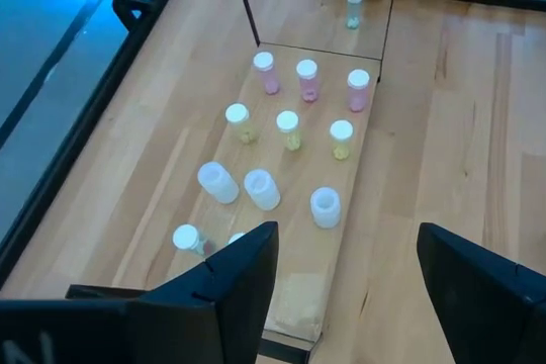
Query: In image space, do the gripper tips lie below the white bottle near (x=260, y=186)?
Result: Yes.
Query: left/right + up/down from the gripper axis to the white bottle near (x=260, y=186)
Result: Left: 7.7 centimeters; down: 7.2 centimeters.
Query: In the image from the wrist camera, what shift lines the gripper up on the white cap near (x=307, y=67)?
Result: Left: 2.6 centimeters; up: 5.4 centimeters.
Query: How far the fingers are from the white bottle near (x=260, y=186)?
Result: About 27.0 centimeters.
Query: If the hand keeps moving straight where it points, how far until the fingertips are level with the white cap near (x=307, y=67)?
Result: About 35.7 centimeters.
